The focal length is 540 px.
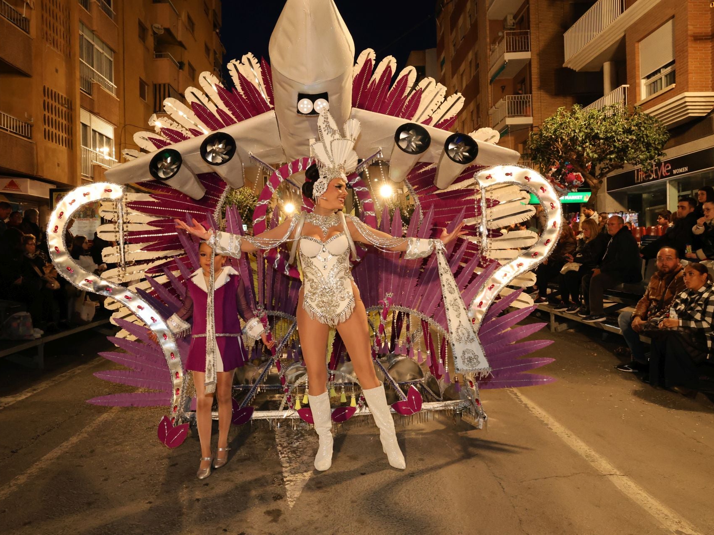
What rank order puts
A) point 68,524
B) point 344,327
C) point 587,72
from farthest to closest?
point 587,72 → point 344,327 → point 68,524

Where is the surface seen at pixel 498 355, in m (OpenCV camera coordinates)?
(1.03, 0.64, 4.01)

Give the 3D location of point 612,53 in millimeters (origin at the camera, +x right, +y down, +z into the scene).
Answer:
(8845, -7440, 19149)

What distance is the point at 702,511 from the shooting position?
9.71 ft

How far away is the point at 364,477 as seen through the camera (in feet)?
11.1

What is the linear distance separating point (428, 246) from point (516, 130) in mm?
22690

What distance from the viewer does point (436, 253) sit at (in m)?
3.89

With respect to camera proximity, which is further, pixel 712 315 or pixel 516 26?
pixel 516 26

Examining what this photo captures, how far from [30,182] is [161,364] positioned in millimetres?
14105

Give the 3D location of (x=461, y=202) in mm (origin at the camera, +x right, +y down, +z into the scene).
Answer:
(874, -542, 4587)

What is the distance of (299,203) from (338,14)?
1886 millimetres

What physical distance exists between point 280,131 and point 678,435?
3792mm

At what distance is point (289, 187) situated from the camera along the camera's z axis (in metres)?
4.80

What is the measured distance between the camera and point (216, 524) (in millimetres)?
2827

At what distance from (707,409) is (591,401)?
93 centimetres

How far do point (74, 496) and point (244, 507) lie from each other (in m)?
1.05

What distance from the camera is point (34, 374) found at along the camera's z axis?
651 centimetres

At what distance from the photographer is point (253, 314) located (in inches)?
151

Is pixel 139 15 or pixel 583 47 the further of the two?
pixel 139 15

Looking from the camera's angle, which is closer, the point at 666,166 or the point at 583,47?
the point at 666,166

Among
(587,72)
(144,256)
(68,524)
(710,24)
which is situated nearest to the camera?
(68,524)

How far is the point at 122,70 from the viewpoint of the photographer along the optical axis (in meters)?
22.0

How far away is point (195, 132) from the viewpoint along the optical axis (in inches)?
183
